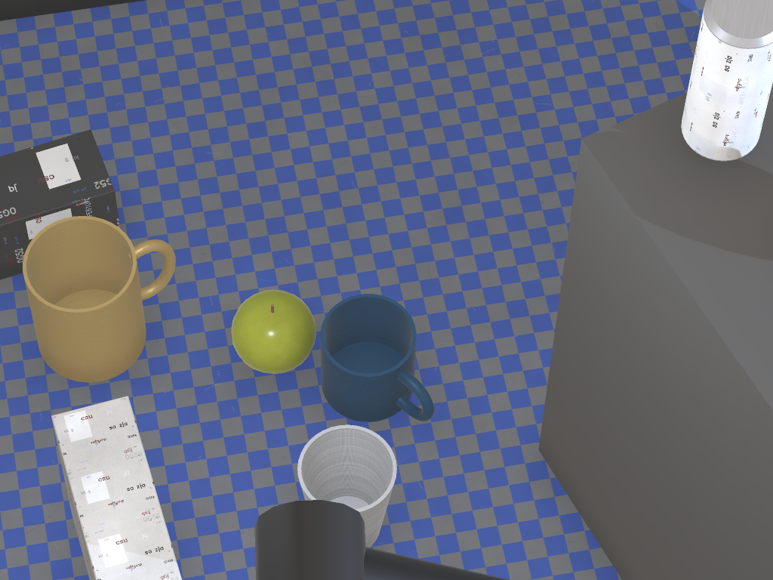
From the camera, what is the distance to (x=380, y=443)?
1.98m

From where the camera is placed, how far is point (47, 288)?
2.12 meters

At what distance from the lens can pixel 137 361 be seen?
6.978 ft

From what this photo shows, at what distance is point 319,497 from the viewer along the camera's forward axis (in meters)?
2.04

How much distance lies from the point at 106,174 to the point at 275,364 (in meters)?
0.22

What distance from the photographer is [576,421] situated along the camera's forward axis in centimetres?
196.7

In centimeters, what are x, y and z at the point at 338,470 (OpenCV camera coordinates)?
(-3.8, 14.4, 202.8)

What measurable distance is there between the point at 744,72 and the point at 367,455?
0.54 m

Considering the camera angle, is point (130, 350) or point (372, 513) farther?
point (130, 350)

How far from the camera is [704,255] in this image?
5.435 ft

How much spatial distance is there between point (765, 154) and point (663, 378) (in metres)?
0.17

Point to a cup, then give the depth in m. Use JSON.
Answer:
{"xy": [350, 473], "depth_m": 2.033}

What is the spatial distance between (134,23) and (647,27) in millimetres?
469

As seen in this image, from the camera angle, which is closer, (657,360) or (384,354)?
(657,360)

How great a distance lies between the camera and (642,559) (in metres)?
1.96

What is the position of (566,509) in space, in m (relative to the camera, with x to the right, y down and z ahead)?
(0.147, 0.179, 2.060)

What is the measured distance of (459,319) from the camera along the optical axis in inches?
84.74
